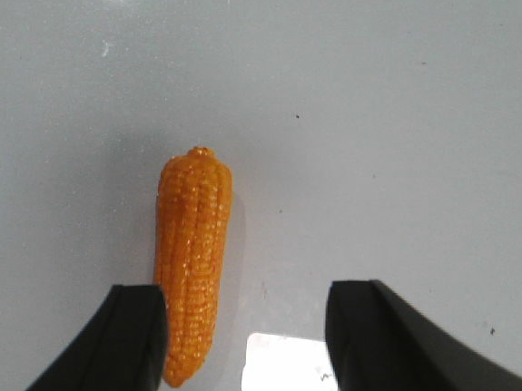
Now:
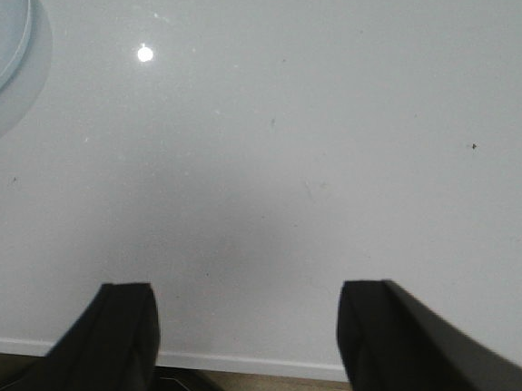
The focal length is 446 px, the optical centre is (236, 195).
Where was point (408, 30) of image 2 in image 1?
[429, 177]
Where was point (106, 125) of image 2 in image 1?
[62, 294]
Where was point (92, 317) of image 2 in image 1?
on the gripper
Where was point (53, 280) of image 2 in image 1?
out of view
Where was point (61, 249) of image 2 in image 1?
out of view
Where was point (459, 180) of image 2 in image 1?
hidden
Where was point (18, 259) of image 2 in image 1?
out of view
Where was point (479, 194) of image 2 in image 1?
hidden
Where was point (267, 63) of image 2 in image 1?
[259, 215]
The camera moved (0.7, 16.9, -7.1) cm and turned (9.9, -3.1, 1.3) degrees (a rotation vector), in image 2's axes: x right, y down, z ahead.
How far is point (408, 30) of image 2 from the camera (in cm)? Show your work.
In image 1: (429, 177)
Lens distortion: small
Without the rotation = (429, 177) rotated by (-9.9, 3.1, -1.3) degrees = (460, 250)
Shift in y = 250 - 30 = 220 px
Pixels from centre = 250 - 195 = 55 px
Depth = (focal length · move down - pixels from centre · move ahead) / shift = (446 · 16.9 - 55 · (-7.1)) / 220 = (7537.4 - (-390.5)) / 220 = 7927.9 / 220 = 36.0 cm
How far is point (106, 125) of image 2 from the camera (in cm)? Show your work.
In image 1: (62, 294)
Lens distortion: small
Without the rotation = (62, 294) rotated by (-9.9, 3.1, -1.3) degrees = (84, 380)
Shift in y = 380 - 125 = 255 px
Pixels from centre = 380 - 195 = 185 px
Depth = (focal length · move down - pixels from centre · move ahead) / shift = (446 · 16.9 - 185 · (-7.1)) / 255 = (7537.4 - (-1313.5)) / 255 = 8850.9 / 255 = 34.7 cm
